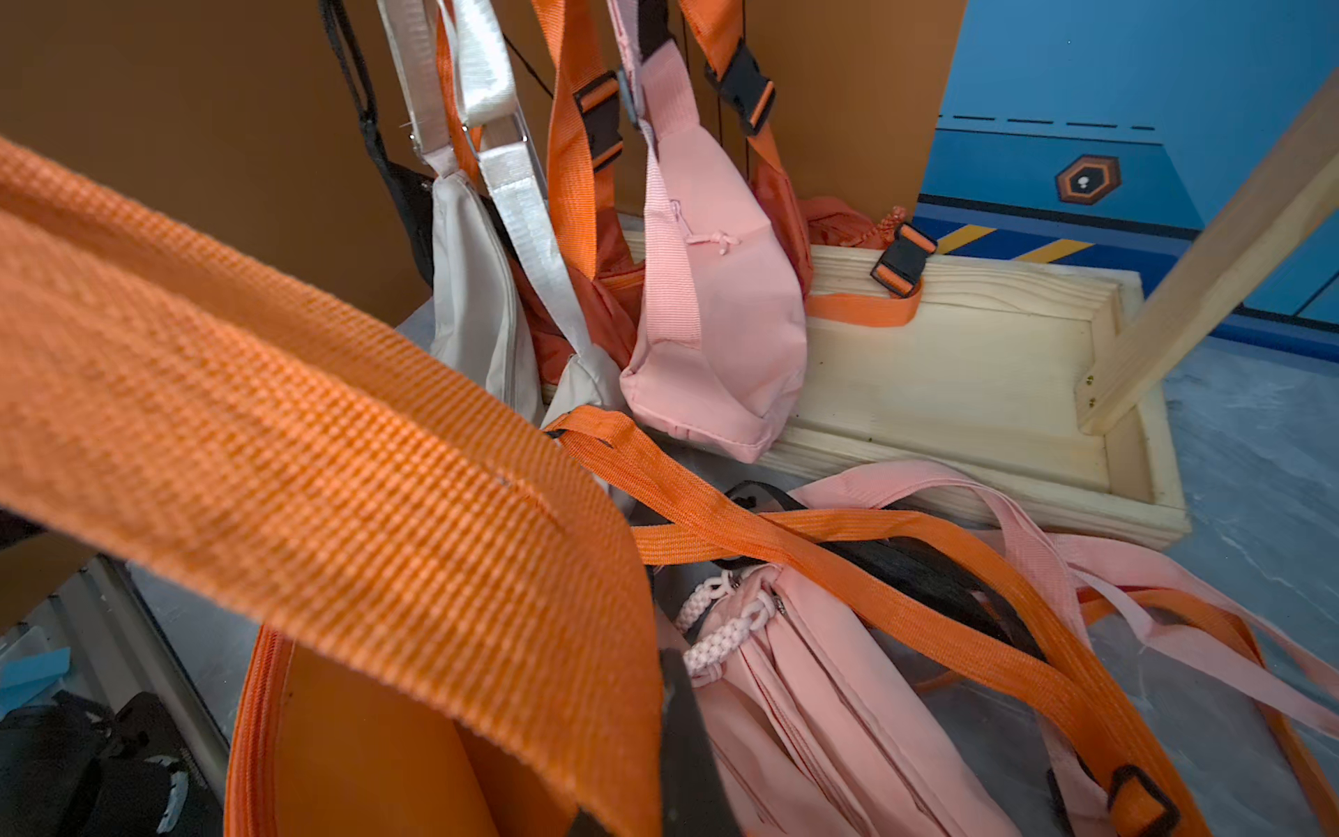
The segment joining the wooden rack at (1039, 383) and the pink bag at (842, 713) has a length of 35 cm.
